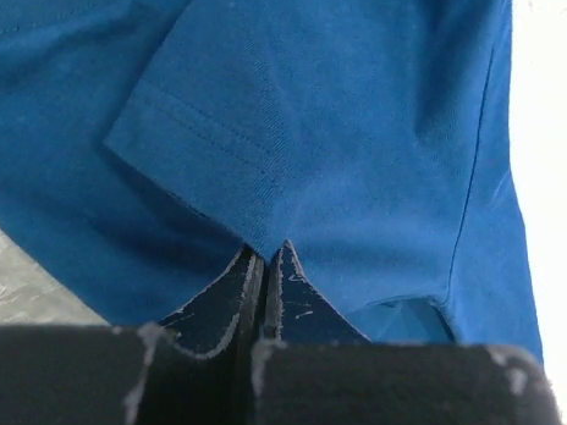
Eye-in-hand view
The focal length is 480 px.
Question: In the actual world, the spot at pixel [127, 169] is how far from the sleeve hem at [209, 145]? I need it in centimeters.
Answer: Roughly 3.7cm.

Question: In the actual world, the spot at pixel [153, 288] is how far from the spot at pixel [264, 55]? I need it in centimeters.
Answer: Roughly 10.6cm.

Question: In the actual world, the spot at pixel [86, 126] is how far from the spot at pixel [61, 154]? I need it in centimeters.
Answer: Roughly 1.3cm.

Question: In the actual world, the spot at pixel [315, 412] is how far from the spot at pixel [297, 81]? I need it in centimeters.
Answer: Roughly 17.6cm.

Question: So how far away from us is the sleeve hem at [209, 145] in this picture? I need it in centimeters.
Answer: About 17.0cm from the camera.

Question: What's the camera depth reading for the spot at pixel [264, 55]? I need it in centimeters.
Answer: It's roughly 18.2cm from the lens.

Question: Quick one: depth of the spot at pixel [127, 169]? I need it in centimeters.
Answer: Somewhere near 18.4cm.

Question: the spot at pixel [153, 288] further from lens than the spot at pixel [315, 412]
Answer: yes

